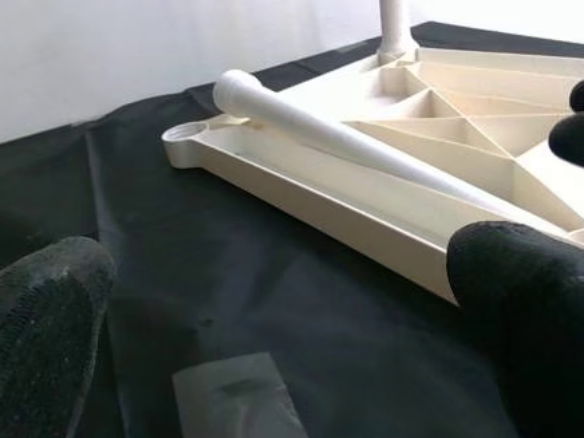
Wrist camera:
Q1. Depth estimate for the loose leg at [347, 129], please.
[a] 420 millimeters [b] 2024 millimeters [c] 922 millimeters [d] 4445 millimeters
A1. a

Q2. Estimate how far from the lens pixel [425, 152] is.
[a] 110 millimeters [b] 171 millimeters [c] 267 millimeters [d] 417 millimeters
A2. d

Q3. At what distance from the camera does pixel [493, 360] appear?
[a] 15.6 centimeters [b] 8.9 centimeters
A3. b

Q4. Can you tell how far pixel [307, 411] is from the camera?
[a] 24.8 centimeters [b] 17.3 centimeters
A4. a

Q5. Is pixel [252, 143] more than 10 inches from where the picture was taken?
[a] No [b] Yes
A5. b

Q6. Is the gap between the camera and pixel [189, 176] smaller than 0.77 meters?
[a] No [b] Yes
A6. b

